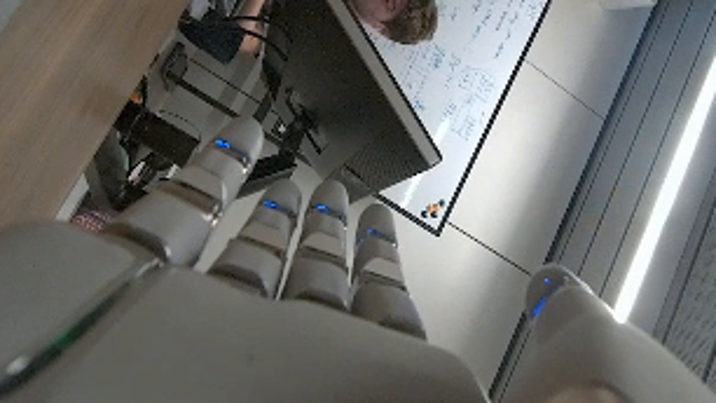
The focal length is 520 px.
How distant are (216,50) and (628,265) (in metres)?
1.748

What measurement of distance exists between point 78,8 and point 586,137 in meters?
2.643

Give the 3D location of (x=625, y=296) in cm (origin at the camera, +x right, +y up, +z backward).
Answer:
(97.4, -31.6, -177.6)

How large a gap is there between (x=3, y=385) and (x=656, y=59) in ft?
9.489

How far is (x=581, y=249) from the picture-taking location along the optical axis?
7.666 ft

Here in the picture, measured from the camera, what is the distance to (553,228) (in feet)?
8.438

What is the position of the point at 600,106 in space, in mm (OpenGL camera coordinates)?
(1298, 468, -2598)

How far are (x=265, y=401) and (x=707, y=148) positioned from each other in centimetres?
219.0

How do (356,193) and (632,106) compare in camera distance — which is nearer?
(356,193)

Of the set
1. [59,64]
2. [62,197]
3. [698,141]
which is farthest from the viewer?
[698,141]

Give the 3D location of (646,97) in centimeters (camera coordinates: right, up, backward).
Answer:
(142.0, 47.1, -235.7)

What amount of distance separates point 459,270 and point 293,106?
164.9 cm

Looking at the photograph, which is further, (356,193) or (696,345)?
(696,345)

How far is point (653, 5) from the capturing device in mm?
2581

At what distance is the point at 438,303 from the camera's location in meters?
2.469

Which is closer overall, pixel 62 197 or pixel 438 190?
pixel 62 197

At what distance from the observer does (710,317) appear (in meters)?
1.564

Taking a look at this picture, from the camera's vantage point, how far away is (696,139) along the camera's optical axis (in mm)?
1782

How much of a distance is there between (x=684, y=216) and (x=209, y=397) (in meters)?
2.118

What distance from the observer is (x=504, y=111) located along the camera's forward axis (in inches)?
98.64

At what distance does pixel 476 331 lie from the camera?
8.217ft

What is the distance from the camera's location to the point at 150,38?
1.636ft

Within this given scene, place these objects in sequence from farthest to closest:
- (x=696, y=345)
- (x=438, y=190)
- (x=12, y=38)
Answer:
(x=438, y=190) → (x=696, y=345) → (x=12, y=38)
